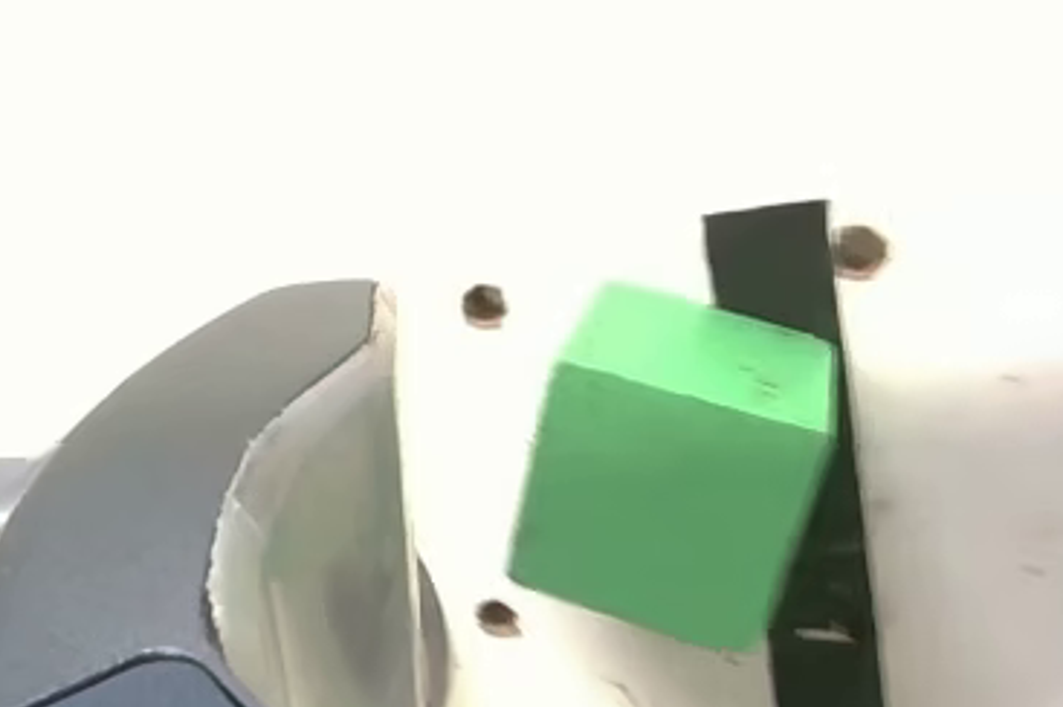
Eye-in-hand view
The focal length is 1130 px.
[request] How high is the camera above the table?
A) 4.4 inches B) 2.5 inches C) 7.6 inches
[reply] C
